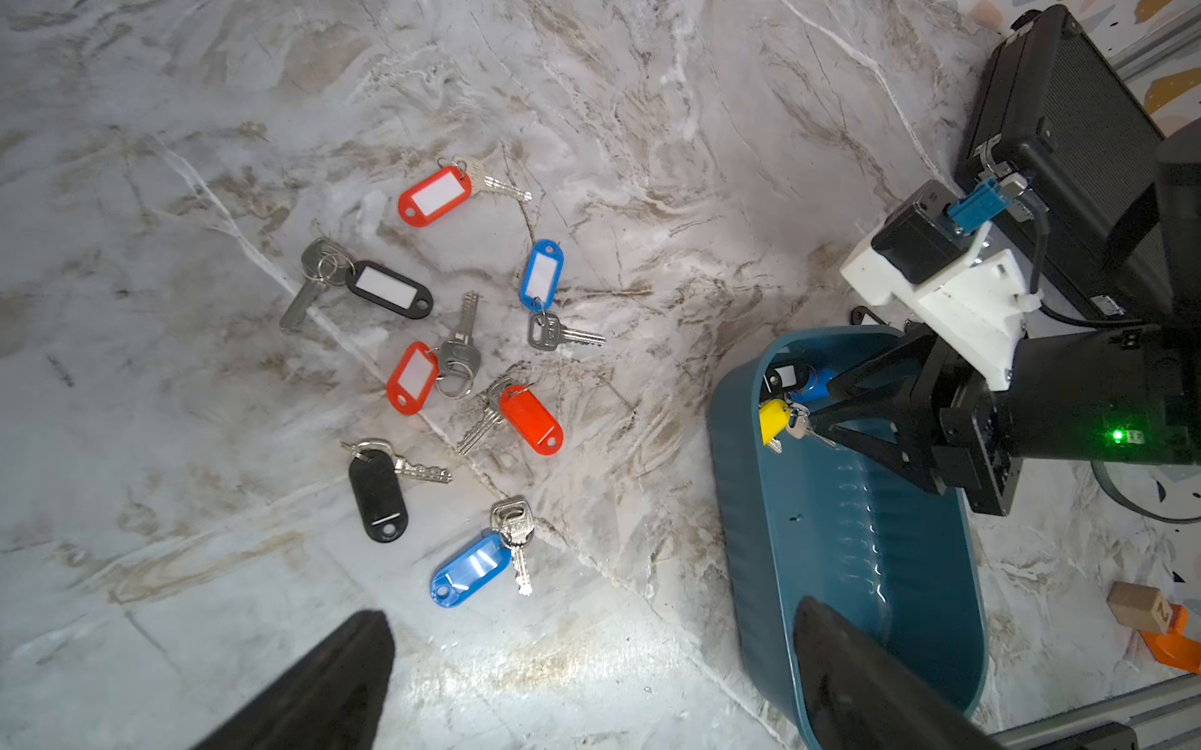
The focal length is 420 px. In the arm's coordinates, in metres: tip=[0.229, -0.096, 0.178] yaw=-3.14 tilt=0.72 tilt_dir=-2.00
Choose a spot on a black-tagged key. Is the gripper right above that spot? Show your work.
Black-tagged key: pixel (373, 470)
Where the gripper would land: (497, 531)
Gap right in the image ≈ -0.068 m
Gap up in the image ≈ 0.033 m
Image right, in the arm's axes = (cos(yaw), sin(yaw)) = (cos(-3.14), sin(-3.14)) = (-1.000, -0.002)
Image up, in the arm's axes = (-sin(yaw), cos(yaw)) = (0.002, -1.000)
Move = gap right × image right + gap up × image up = -0.068 × (-1.000, -0.002) + 0.033 × (0.002, -1.000) = (0.068, -0.033) m
New position = tip + move = (0.229, -0.096) + (0.068, -0.033) = (0.297, -0.129) m
Length of the move = √(0.068² + (-0.033)²) = 0.076 m
Lined up (within 0.02 m)? 0.076 ≥ 0.02, so no
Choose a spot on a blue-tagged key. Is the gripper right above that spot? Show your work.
Blue-tagged key: pixel (544, 269)
Where the gripper would land: (497, 531)
Gap right in the image ≈ 0.024 m
Gap up in the image ≈ 0.155 m
Image right, in the arm's axes = (cos(yaw), sin(yaw)) = (cos(-3.14), sin(-3.14)) = (-1.000, -0.002)
Image up, in the arm's axes = (-sin(yaw), cos(yaw)) = (0.002, -1.000)
Move = gap right × image right + gap up × image up = 0.024 × (-1.000, -0.002) + 0.155 × (0.002, -1.000) = (-0.024, -0.155) m
New position = tip + move = (0.229, -0.096) + (-0.024, -0.155) = (0.205, -0.251) m
Length of the move = √((-0.024)² + (-0.155)²) = 0.157 m
Lined up (within 0.02 m)? 0.157 ≥ 0.02, so no
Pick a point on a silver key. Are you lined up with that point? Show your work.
Silver key: pixel (456, 352)
Where the gripper would land: (497, 531)
Gap right in the image ≈ -0.028 m
Gap up in the image ≈ 0.098 m
Image right, in the arm's axes = (cos(yaw), sin(yaw)) = (cos(-3.14), sin(-3.14)) = (-1.000, -0.002)
Image up, in the arm's axes = (-sin(yaw), cos(yaw)) = (0.002, -1.000)
Move = gap right × image right + gap up × image up = -0.028 × (-1.000, -0.002) + 0.098 × (0.002, -1.000) = (0.028, -0.098) m
New position = tip + move = (0.229, -0.096) + (0.028, -0.098) = (0.257, -0.194) m
Length of the move = √(0.028² + (-0.098)²) = 0.102 m
Lined up (within 0.02 m)? 0.102 ≥ 0.02, so no
